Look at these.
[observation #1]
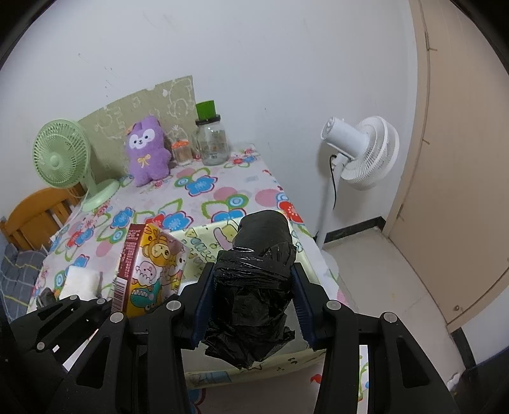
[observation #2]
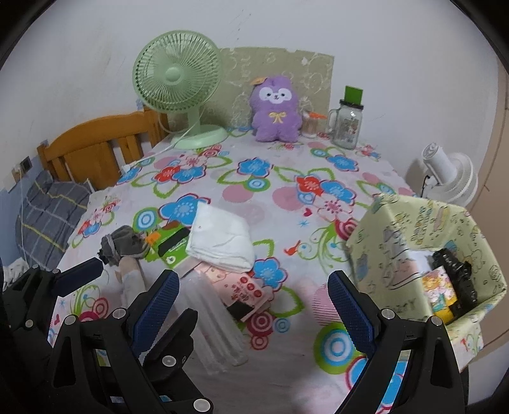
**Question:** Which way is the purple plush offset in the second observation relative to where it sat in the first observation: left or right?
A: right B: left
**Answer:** A: right

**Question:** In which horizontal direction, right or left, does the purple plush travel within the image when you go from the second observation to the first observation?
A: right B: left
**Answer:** B: left

